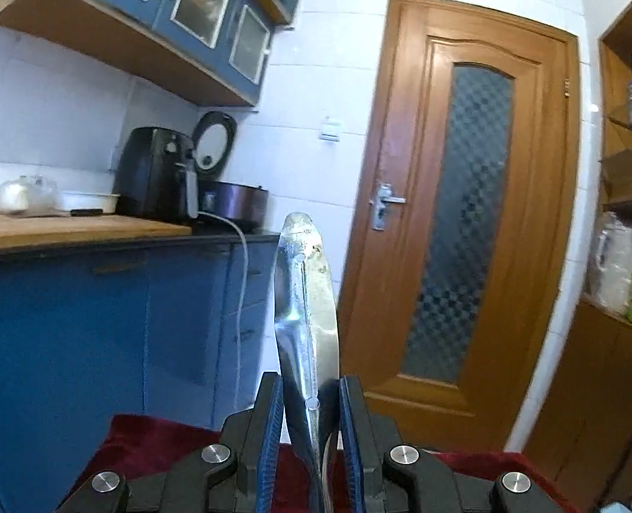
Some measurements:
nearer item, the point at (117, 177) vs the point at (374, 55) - The point at (117, 177)
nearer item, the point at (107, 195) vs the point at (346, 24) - The point at (107, 195)
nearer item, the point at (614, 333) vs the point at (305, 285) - The point at (305, 285)
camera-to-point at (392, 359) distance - 138.1 centimeters
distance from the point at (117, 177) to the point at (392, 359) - 118.9 centimeters
